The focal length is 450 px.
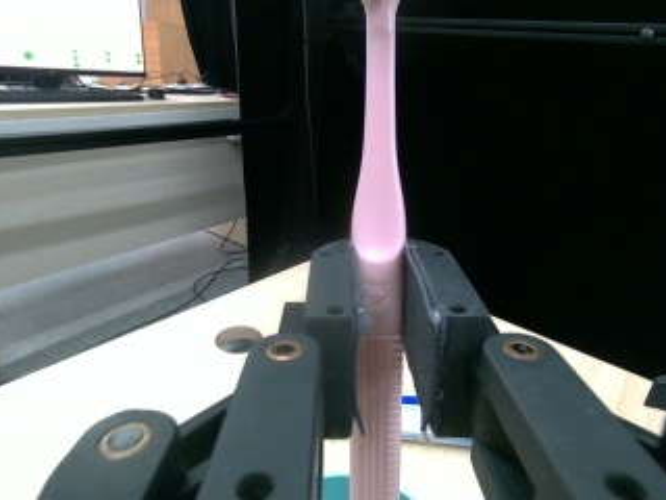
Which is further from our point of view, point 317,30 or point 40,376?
point 317,30

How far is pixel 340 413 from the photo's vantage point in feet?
0.255

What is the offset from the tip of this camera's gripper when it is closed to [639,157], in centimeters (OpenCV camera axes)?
(64.0, -20.3, 83.4)

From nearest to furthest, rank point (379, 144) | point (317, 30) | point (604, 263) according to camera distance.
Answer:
point (379, 144)
point (604, 263)
point (317, 30)

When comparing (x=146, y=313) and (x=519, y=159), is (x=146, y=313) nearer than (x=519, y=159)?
No

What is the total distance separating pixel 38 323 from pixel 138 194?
1.745 feet

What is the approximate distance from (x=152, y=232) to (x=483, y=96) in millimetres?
1143

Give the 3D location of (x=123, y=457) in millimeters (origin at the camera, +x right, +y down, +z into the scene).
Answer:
(-25, 24, 53)

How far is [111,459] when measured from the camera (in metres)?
0.052

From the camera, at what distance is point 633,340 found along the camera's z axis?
1047 millimetres

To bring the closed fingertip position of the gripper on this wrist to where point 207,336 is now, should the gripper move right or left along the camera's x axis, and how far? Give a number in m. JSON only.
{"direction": "left", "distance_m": 0.142}

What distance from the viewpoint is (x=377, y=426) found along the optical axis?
106 millimetres

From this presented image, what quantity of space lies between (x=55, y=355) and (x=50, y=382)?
1.141 meters

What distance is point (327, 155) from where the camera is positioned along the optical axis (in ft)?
4.799

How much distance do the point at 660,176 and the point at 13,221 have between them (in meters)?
1.570

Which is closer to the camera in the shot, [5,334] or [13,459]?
[13,459]

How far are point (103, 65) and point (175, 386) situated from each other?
1.423 metres

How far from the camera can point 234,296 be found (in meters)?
0.548

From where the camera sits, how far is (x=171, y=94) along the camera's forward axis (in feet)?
5.352

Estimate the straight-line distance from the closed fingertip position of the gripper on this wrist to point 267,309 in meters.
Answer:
0.429

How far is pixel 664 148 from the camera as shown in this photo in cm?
91.6

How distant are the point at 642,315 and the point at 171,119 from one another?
121.8 centimetres

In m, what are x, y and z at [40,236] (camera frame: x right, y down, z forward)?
(-0.831, -0.038, 1.272)

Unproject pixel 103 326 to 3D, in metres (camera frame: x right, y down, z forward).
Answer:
(-0.768, 0.254, 1.498)

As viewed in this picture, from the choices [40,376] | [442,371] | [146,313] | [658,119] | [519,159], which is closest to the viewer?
[442,371]

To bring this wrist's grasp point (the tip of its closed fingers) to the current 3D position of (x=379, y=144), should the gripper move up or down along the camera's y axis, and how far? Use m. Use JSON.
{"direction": "up", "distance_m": 0.030}

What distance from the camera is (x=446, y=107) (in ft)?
3.986
